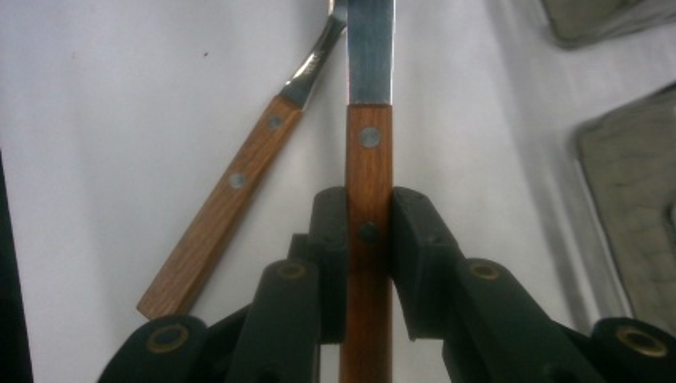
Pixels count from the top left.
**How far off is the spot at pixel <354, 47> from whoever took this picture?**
The depth is 3.3 in.

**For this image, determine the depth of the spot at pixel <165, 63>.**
It's about 5.8 in away.

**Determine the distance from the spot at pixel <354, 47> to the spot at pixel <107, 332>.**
I'd say 5.6 in.

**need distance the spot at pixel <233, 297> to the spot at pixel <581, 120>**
It comes to 6.5 in.

